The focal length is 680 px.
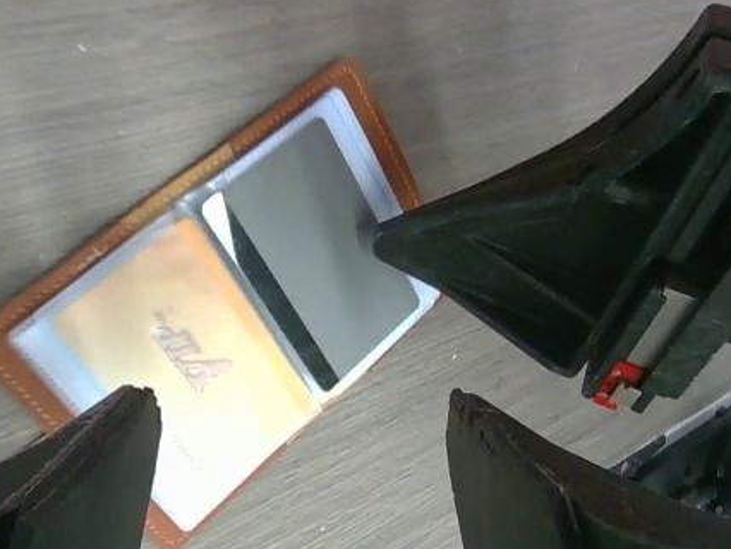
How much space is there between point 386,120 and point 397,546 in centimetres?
18.3

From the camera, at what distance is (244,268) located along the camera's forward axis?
22.6 centimetres

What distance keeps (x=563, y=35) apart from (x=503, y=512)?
0.832ft

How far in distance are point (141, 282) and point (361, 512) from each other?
0.461 ft

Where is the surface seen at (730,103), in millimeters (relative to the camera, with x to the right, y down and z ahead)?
(78, -36, 152)

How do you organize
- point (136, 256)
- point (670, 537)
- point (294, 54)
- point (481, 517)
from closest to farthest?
point (670, 537)
point (481, 517)
point (136, 256)
point (294, 54)

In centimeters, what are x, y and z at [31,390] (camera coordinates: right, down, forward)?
(-10.1, 3.5, 19.5)

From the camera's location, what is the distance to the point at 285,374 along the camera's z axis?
0.787 ft

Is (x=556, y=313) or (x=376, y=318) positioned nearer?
(x=556, y=313)

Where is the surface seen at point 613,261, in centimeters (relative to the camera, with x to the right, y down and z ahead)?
(7.1, -0.3, 19.9)

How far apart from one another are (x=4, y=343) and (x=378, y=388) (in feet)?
0.471

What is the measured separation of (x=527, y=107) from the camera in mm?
301

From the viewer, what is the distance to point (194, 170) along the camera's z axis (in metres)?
0.217

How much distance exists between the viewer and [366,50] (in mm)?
249

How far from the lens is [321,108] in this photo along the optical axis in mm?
239

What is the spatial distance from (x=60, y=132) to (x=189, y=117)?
40 millimetres

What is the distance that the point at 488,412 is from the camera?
0.402ft

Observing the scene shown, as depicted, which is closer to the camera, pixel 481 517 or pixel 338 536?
pixel 481 517

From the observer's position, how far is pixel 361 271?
255 mm

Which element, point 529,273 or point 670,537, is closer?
point 670,537

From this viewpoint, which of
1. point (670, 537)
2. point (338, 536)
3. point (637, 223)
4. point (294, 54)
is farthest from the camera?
point (338, 536)

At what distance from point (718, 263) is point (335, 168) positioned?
4.97 inches

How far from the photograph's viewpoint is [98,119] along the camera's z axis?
0.652 ft
